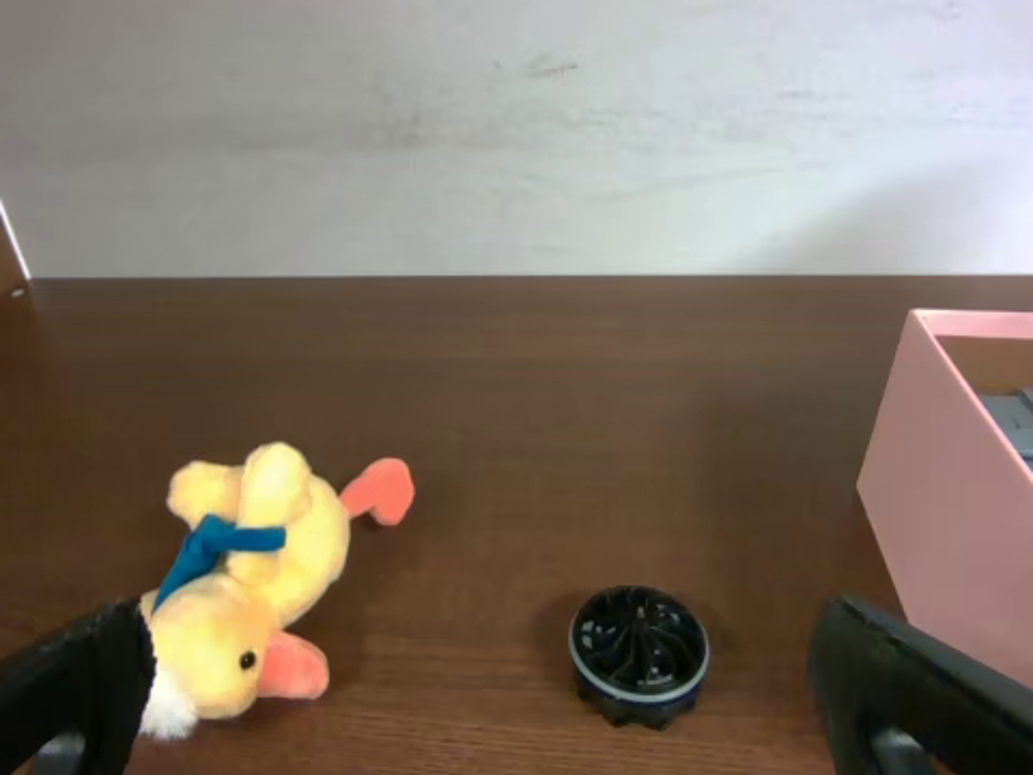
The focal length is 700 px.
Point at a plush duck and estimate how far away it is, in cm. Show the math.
Location: (263, 513)
Edges: (238, 712), (300, 455)
Span in pixels = √((300 − 238)² + (712 − 455)²) = 264 px
Actual span ≈ 9.6 cm
Depth = focal length × actual span ÷ span in pixels = 700 × 9.6 ÷ 264 = 25.5 cm
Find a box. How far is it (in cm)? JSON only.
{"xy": [1006, 584], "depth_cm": 21.9}
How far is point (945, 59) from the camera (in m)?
0.50
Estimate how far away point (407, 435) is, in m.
0.43
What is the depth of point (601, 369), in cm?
48.3
